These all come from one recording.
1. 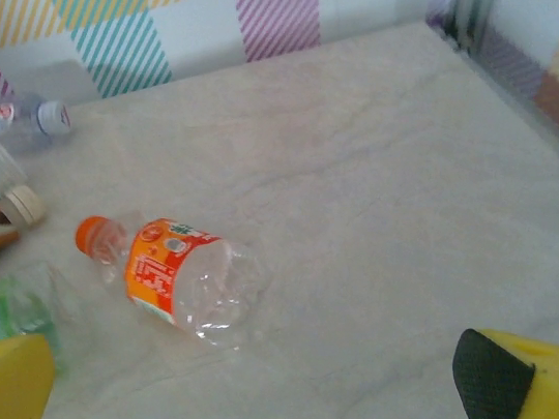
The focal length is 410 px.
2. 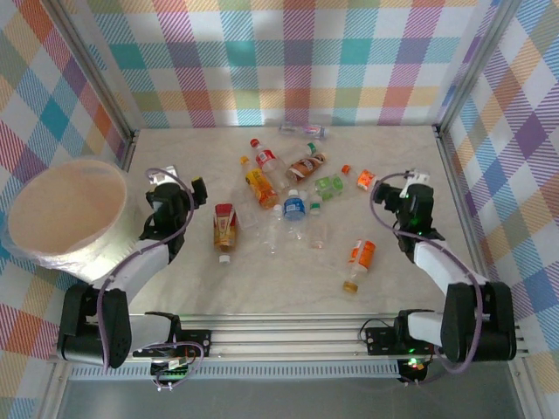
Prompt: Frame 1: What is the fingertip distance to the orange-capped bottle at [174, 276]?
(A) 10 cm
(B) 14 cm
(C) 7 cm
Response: (B) 14 cm

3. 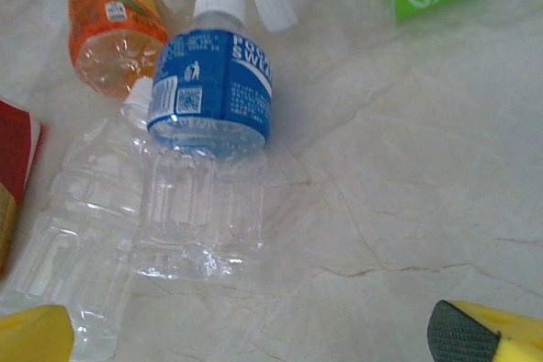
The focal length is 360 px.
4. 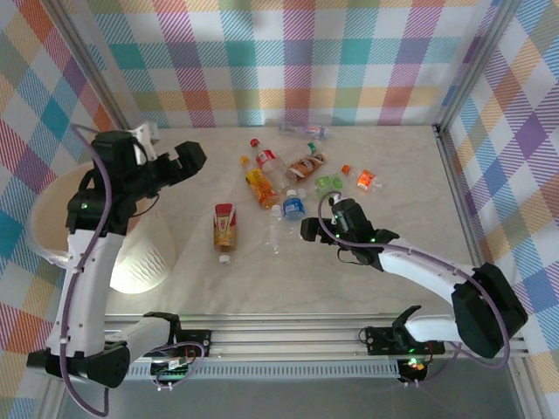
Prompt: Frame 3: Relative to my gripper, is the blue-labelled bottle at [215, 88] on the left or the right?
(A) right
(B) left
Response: (B) left

